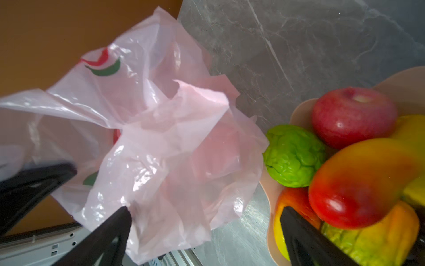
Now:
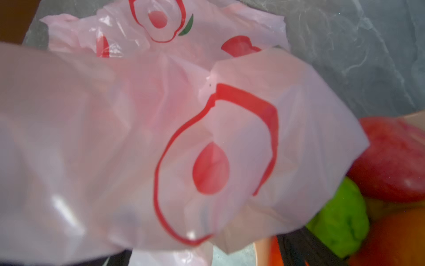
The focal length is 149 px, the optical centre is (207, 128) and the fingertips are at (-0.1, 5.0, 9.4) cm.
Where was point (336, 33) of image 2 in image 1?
[342, 31]
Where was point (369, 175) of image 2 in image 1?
[320, 127]
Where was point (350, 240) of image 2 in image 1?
[298, 165]
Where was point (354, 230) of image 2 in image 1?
[300, 158]
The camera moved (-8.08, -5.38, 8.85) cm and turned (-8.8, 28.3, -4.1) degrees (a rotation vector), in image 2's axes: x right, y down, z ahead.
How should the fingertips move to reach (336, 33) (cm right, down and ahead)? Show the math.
In image 1: (342, 31)
Lens distortion: small
Without the rotation = (342, 31) rotated by (8.8, -28.3, 4.1) degrees = (256, 33)
Parallax in x = 256 - 336 = -80 px
Pixels from centre = 256 - 207 = 49 px
Depth = (focal length * move right - pixels from centre * move ahead) / parallax = (149 * (-8.08) - 49 * 8.85) / (-80) = (-1203.92 - 433.65) / (-80) = -1637.57 / (-80) = 20.5 cm
Right of the camera ≈ 17.9 cm
Down from the camera ≈ -12.3 cm
Offset = (right, down, depth) - fingertips = (17.9, -12.3, 20.5) - (-0.1, 5.0, 9.4) = (18.0, -17.3, 11.1) cm
Is that point where the fingertips would close? no
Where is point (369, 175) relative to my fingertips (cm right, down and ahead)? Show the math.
In image 1: (320, 127)
Lens distortion: small
Without the rotation = (320, 127) rotated by (8.8, -28.3, 4.1) degrees = (231, 110)
Parallax in x = 231 - 369 = -138 px
Pixels from centre = 231 - 207 = 24 px
Depth = (focal length * move right - pixels from centre * move ahead) / parallax = (149 * (-8.08) - 24 * 8.85) / (-138) = (-1203.92 - 212.4) / (-138) = -1416.32 / (-138) = 10.3 cm
Right of the camera ≈ 11.2 cm
Down from the camera ≈ 3.0 cm
Offset = (right, down, depth) - fingertips = (11.2, 3.0, 10.3) - (-0.1, 5.0, 9.4) = (11.3, -2.0, 0.9) cm
Is that point where the fingertips would close? no
